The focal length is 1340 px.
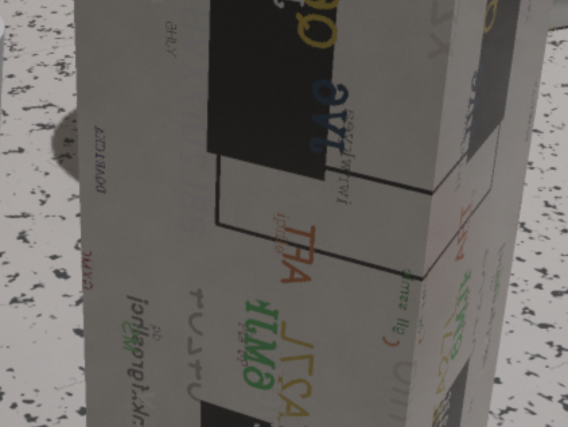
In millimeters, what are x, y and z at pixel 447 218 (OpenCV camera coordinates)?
(29, 1, 238)

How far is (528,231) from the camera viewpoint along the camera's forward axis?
0.546 meters

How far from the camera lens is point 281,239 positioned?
0.241 m

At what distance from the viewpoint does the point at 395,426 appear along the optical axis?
0.814ft

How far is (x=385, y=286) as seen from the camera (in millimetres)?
236

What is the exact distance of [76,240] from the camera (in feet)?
1.712

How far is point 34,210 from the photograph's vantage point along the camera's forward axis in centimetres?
54.1

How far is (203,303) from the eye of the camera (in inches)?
10.06

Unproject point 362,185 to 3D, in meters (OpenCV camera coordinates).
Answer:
(0.013, -0.005, 0.229)

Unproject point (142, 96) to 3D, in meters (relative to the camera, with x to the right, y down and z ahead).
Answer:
(-0.026, -0.021, 0.241)

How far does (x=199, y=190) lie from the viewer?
0.245m

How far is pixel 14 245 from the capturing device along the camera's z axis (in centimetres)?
51.6
